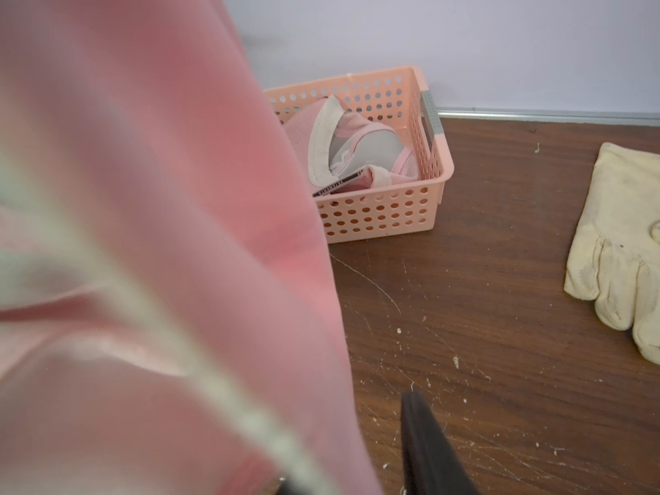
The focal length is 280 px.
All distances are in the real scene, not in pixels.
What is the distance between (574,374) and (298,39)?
53.2 cm

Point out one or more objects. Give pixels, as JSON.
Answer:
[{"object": "cap", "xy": [124, 257]}]

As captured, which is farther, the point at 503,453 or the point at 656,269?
the point at 656,269

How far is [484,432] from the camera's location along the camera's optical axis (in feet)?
0.698

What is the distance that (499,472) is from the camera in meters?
0.198

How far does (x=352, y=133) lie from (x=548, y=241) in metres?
0.285

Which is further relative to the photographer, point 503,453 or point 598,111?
point 598,111

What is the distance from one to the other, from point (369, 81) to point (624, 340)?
396 mm

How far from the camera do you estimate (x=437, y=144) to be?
282 millimetres

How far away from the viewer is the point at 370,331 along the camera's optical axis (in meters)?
0.278

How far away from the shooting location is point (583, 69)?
0.332 m

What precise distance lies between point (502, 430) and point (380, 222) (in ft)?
0.671

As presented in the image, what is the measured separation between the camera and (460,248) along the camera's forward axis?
0.305m

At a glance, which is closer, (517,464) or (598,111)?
(517,464)

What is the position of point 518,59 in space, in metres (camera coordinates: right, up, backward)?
(0.258, 0.241, -0.353)

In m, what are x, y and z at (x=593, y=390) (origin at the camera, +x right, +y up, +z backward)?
(0.222, -0.113, -0.207)

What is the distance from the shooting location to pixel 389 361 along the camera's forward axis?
259mm

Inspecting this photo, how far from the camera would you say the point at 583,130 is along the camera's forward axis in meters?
0.366
